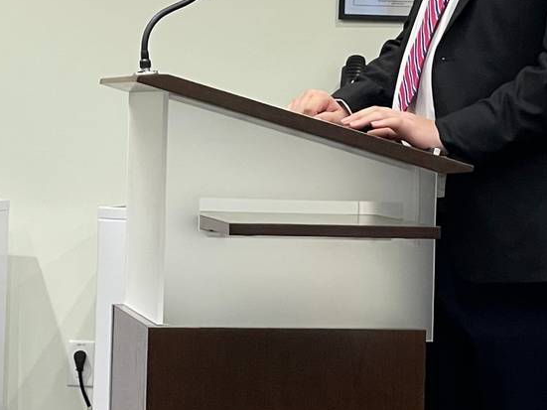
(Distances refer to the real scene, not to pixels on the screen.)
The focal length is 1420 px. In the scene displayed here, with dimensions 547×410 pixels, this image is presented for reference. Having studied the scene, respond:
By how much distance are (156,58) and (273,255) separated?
199 centimetres

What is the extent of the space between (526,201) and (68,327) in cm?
195

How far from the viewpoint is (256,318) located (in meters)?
1.80

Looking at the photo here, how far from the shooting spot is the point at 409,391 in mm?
1771

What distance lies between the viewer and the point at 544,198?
2.12 metres

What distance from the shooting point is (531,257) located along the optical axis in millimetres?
2111

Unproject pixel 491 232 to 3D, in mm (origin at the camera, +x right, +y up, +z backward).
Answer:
(330, -42, -2131)

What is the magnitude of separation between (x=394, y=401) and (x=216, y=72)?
2.04m

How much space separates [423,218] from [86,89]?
2028mm

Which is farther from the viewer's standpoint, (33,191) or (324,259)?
(33,191)

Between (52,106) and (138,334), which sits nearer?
(138,334)

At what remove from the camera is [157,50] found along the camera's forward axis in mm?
3711

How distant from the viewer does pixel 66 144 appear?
3.77m

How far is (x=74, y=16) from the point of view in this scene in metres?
3.75

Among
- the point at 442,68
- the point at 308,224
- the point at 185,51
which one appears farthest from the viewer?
the point at 185,51

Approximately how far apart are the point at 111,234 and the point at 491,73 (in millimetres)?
1485

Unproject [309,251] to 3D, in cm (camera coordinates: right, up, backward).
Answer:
(5, -6, -180)

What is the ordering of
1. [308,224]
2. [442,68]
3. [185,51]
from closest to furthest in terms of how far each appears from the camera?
[308,224]
[442,68]
[185,51]

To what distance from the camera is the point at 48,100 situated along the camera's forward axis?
3.77 meters

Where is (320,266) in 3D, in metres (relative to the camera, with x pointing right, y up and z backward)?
(0.06, -0.08, -1.81)

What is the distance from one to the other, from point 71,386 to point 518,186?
77.2 inches

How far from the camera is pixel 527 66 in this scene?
85.3 inches
